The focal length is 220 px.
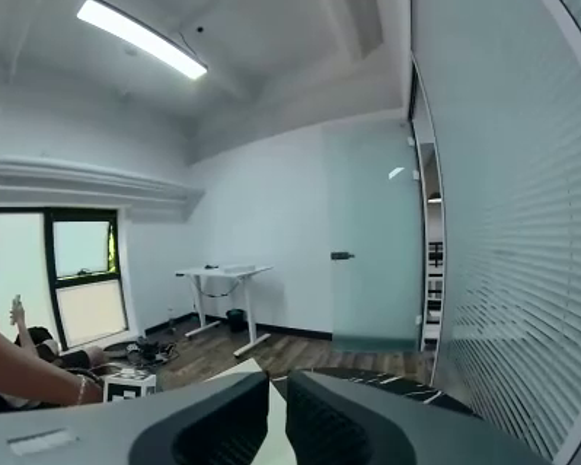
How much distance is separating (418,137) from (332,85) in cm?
119.8

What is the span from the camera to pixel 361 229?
83.95 inches

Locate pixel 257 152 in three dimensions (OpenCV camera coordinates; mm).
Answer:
(-418, -1025, 2766)

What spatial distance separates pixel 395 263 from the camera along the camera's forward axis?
1989 millimetres

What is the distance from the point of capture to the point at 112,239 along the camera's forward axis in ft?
8.401

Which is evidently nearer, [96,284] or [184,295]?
[96,284]

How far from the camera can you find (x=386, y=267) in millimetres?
2019

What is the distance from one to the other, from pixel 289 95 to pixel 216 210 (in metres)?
1.802

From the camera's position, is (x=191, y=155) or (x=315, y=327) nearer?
(x=315, y=327)

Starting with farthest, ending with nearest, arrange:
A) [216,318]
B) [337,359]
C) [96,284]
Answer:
[216,318], [96,284], [337,359]

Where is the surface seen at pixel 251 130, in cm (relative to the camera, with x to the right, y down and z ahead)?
(-51.2, -137.1, 285.8)

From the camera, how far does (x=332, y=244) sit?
2.255 m

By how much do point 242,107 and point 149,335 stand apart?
3.483 m

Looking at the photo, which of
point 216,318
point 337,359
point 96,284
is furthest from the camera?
point 216,318

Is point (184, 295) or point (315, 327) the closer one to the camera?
point (315, 327)

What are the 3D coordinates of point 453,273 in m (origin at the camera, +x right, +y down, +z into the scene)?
(0.808, 0.178, 0.944)

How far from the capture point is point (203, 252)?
314.9 cm

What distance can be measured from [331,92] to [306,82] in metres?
0.380

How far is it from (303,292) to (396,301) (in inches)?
39.85

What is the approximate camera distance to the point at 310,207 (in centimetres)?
243.0

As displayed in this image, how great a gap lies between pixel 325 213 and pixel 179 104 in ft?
8.737

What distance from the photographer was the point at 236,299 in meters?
2.945

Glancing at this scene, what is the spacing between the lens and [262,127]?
278.4 centimetres
